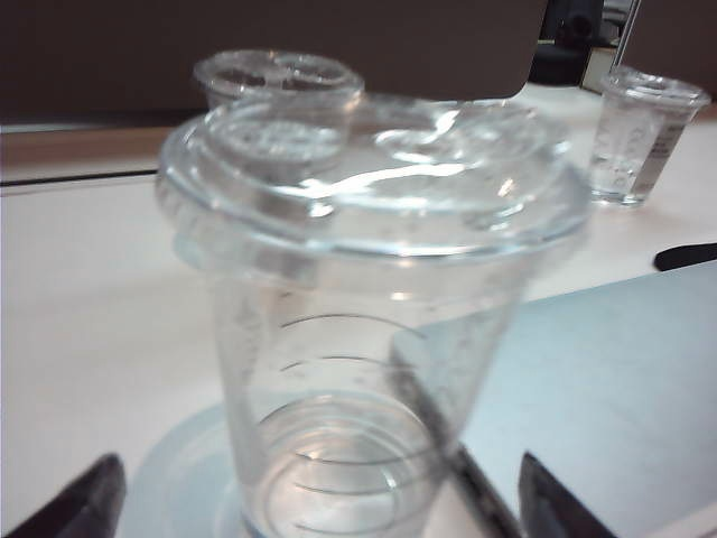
<question>Determine whether the gripper is lined up with the cup near [359, 337] to a tolerance of 4 cm.
[A] No
[B] Yes</question>
<answer>A</answer>
<question>How far must you still advance to be level with the cup near [359, 337]?
[A] 9.7 cm
[B] 31.6 cm
[C] 17.5 cm</question>
<answer>C</answer>
